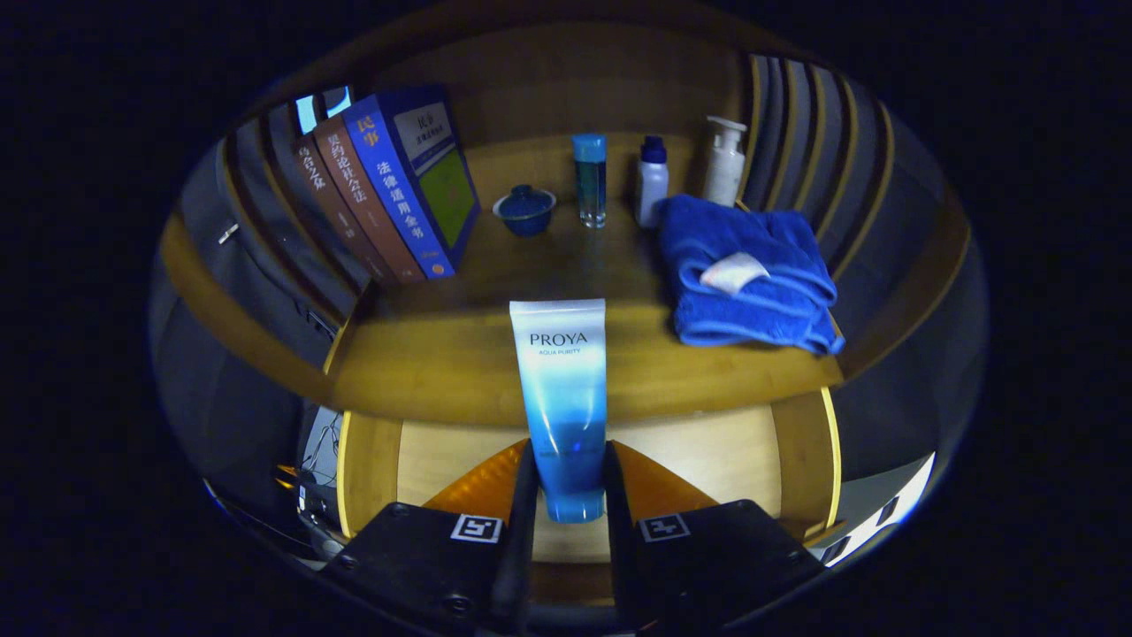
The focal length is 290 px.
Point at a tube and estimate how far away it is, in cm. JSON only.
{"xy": [563, 398], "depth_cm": 11.0}
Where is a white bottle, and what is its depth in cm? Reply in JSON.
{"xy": [652, 181], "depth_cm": 27.3}
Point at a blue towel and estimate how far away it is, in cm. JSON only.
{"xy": [753, 271], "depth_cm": 18.4}
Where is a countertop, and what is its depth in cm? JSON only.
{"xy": [424, 363], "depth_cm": 24.7}
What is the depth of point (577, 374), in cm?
10.8
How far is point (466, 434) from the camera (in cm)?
31.2
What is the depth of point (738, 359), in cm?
22.4
